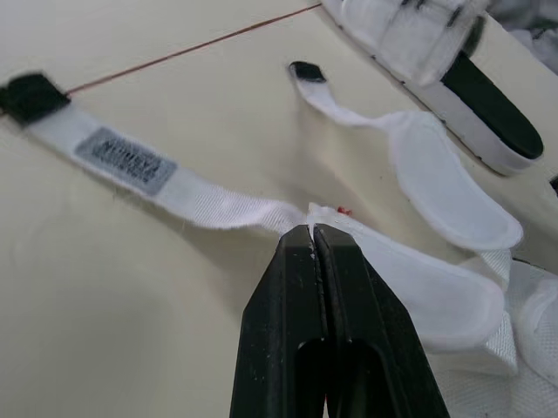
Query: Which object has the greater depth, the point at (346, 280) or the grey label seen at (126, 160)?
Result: grey label seen at (126, 160)
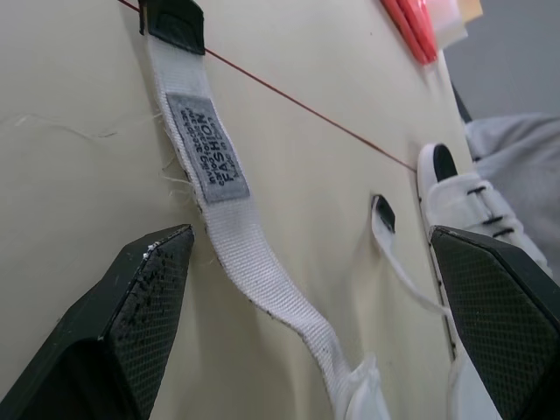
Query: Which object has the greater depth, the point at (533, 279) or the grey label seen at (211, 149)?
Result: grey label seen at (211, 149)
